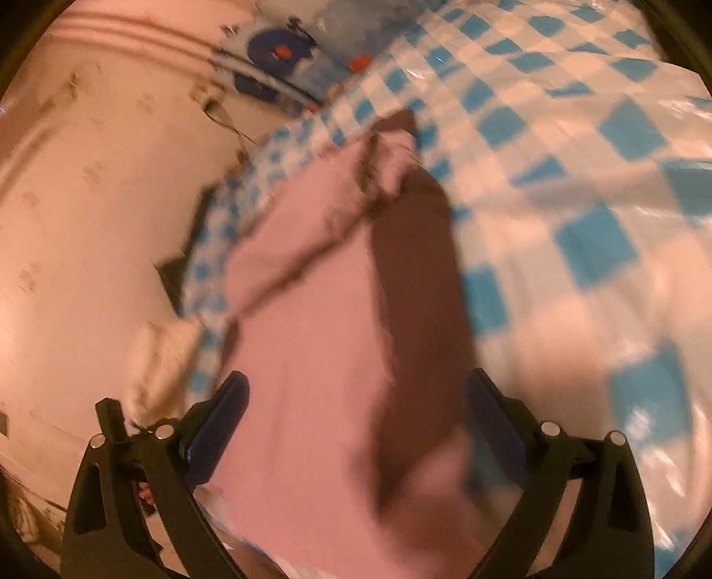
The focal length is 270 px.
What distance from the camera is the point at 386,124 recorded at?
417mm

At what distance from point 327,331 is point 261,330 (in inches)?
8.77

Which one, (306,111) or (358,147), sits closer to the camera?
(358,147)

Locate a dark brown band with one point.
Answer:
(418, 290)

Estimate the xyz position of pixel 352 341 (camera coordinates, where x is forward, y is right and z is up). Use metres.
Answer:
(0.266, -0.005, -0.042)

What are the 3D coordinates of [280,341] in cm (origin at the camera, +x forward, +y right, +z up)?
(40.8, -11.9, -6.6)

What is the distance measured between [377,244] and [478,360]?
16.8 cm

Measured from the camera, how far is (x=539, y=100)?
19.6 centimetres

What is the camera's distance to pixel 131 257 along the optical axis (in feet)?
2.44

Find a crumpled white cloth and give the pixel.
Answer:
[156, 356]

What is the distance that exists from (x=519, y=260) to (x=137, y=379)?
76.8cm

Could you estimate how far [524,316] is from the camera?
167mm

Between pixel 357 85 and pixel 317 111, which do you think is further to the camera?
pixel 317 111

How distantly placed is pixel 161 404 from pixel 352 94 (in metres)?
0.89

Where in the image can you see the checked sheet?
[579,178]

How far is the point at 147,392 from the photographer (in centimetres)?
47.5

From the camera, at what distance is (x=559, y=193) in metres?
0.17

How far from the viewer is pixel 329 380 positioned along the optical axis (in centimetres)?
27.2

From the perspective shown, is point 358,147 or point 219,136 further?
point 219,136

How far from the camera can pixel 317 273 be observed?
399mm
